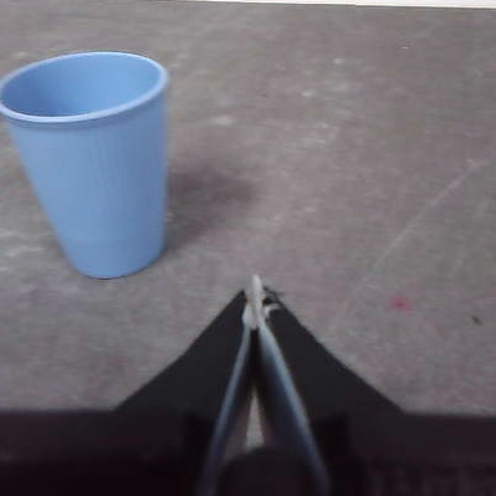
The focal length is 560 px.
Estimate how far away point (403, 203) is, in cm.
36.3
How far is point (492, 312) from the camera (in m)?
0.28
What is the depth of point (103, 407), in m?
0.25
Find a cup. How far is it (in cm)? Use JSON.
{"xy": [92, 160], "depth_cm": 25.6}
